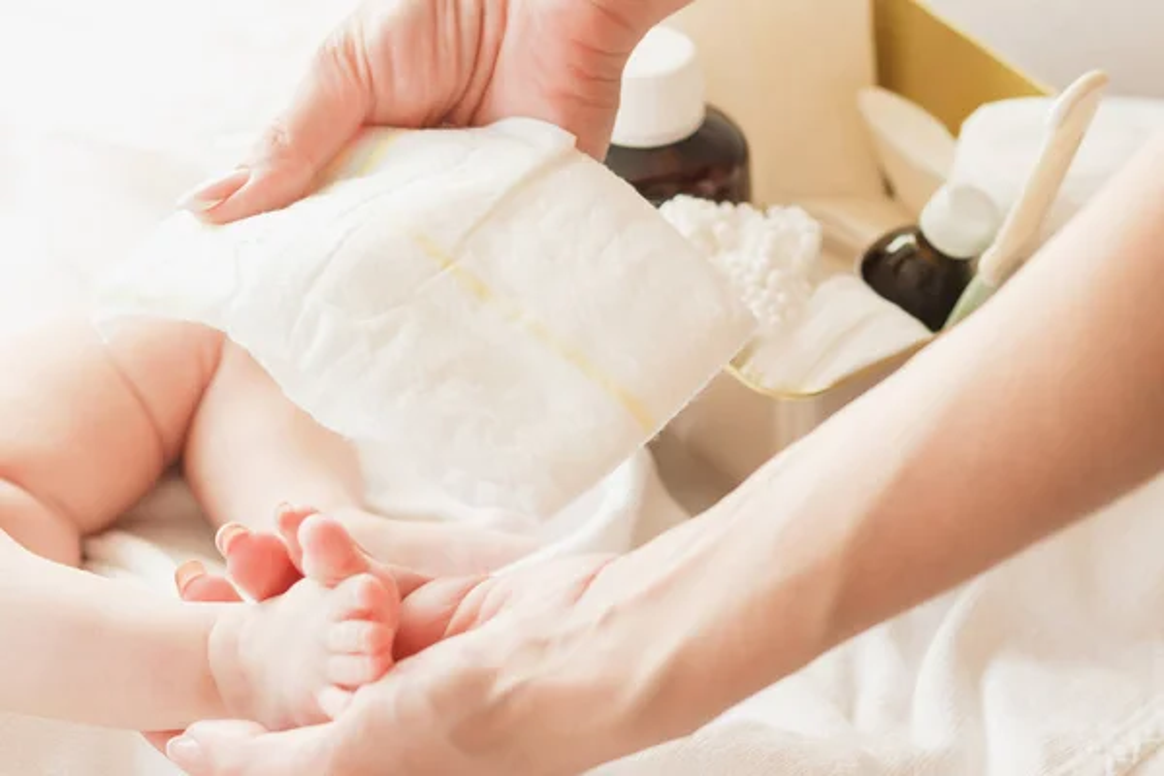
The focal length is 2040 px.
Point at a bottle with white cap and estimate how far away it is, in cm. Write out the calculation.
Position in the image: (676, 129)
Edge pixels: (641, 43), (705, 198)
Size in pixels = sqrt((705 - 641)^2 + (198 - 43)^2) = 168 px
Real size: about 8.0 cm
Depth = focal length * real size / size in pixels = 2040 * 8.0 / 168 = 97.1 cm
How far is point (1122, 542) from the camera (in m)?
0.829
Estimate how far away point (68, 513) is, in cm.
83.3
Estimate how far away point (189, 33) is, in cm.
102.9
